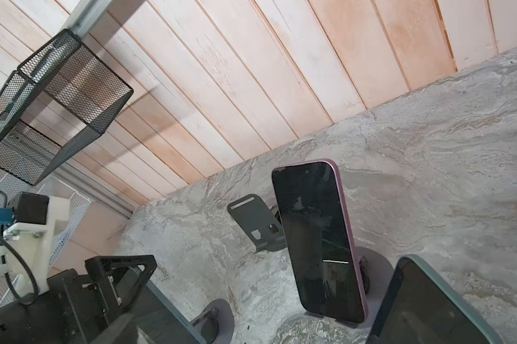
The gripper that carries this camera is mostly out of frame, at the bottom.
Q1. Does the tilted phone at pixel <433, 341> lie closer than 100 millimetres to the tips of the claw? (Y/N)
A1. Y

